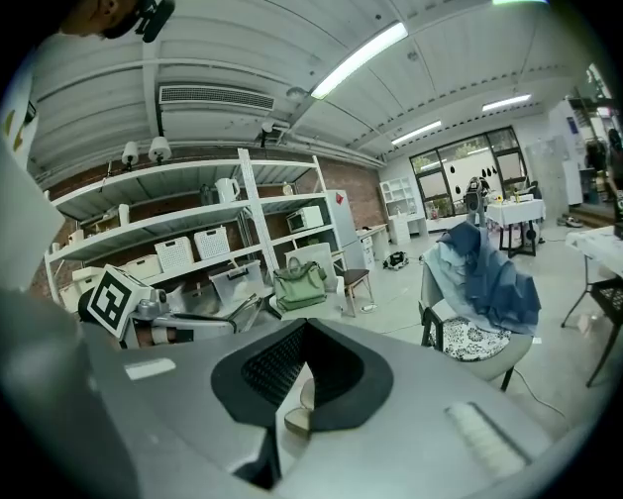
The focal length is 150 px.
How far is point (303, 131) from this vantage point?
7.530 feet

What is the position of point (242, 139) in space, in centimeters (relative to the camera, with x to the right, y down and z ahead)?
(-96.8, -154.3, 169.3)

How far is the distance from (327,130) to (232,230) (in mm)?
2537

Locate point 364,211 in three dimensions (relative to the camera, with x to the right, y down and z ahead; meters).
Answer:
(1.333, -0.947, 3.552)

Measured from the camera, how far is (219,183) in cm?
115.4

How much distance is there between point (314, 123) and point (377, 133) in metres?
1.389

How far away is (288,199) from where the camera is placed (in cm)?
151.2

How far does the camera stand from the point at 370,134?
2678mm

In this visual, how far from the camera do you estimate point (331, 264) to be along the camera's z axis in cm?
126.8

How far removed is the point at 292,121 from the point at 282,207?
1.389m

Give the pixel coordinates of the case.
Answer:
[294, 414]

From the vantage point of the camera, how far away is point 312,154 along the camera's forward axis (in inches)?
102.94

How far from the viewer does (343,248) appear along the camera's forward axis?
2027 mm

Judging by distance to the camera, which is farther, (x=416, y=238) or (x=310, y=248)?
(x=416, y=238)

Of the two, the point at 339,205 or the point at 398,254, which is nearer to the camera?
the point at 339,205

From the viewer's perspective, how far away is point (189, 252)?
985 mm

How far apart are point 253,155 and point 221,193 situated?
116.9 cm

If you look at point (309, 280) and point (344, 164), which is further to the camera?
point (344, 164)
